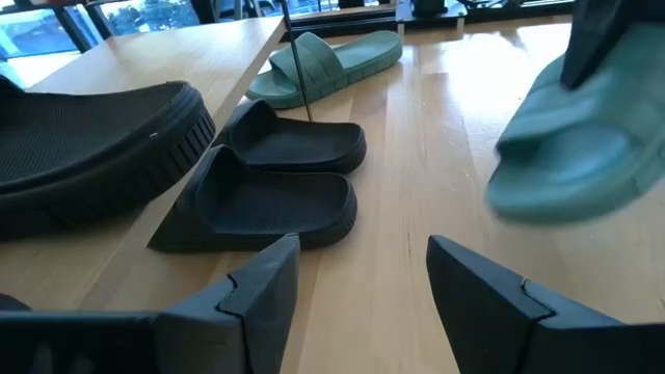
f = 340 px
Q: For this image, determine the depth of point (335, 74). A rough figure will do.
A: ~48 cm
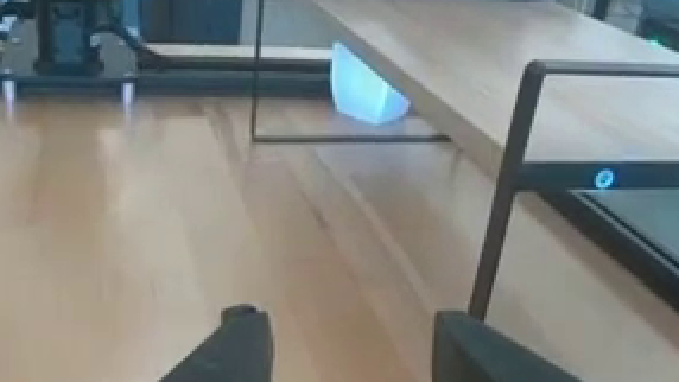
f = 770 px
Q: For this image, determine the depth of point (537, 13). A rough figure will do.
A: ~55 cm
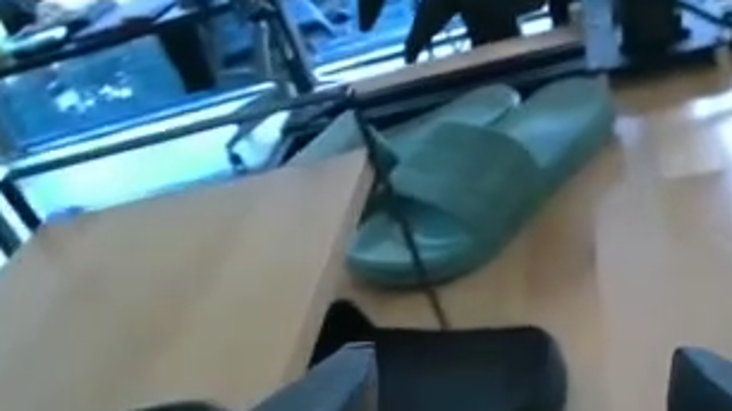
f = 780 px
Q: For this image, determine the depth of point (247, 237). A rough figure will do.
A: ~35 cm
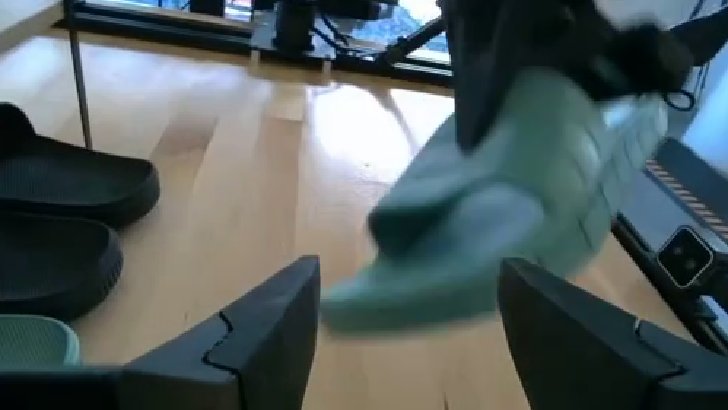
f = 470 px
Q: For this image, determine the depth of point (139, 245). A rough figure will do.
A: ~35 cm
